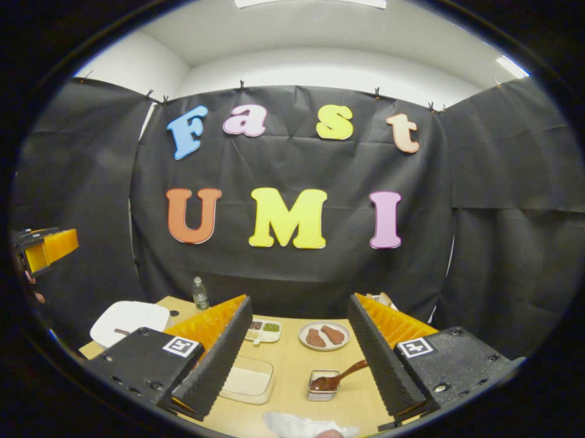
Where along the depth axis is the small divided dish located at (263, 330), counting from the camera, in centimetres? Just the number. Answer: 66.8
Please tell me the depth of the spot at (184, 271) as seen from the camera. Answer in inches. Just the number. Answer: 33.1
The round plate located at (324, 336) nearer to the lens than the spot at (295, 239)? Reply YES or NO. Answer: YES.
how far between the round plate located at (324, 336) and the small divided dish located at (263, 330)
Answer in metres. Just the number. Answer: 0.243
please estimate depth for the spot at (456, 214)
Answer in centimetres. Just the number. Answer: 85.3
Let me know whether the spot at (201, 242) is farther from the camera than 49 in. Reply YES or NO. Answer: NO.
